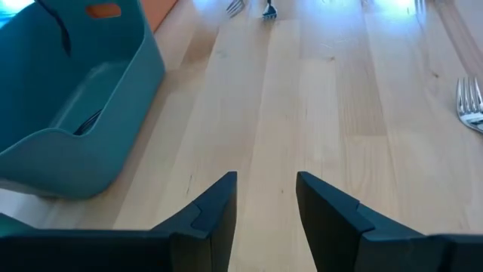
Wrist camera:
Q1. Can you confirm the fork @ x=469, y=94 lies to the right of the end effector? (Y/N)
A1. Y

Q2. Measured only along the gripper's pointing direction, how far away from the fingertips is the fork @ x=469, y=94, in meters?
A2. Close to 0.168m.

